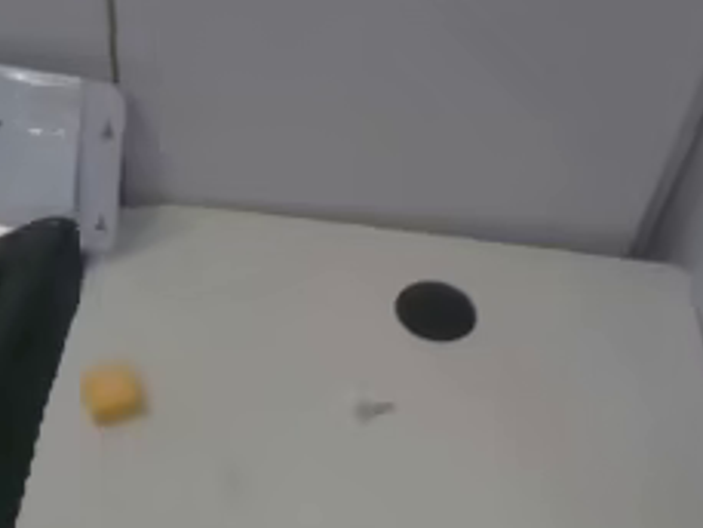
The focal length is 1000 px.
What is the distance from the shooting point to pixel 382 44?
26.52 inches

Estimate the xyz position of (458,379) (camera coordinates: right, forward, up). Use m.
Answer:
(0.073, 0.673, -0.078)

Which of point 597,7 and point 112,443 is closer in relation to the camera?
point 112,443

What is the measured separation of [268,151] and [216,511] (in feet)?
0.90

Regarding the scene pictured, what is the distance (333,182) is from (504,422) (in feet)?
0.74

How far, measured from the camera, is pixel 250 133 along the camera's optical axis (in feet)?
2.38

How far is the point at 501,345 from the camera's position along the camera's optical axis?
2.300 ft

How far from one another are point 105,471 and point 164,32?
0.950 feet

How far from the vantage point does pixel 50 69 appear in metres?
0.69

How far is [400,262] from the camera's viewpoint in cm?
75.0

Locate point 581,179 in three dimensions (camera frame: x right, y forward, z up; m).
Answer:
(0.173, 0.750, 0.063)

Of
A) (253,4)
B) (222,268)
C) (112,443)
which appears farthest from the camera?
(222,268)

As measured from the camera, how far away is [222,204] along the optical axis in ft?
2.52

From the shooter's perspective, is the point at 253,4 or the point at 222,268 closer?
the point at 253,4

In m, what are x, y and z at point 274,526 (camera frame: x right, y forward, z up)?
(-0.044, 0.577, -0.153)

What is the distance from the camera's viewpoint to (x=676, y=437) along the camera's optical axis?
0.66 metres

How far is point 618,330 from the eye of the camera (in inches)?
28.52

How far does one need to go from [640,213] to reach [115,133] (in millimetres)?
397

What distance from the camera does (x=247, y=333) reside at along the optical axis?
2.237ft

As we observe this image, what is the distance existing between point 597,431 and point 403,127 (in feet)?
0.82

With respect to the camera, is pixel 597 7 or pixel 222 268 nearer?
pixel 597 7

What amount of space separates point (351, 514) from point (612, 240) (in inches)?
13.14

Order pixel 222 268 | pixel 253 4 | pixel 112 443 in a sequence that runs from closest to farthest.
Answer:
1. pixel 112 443
2. pixel 253 4
3. pixel 222 268
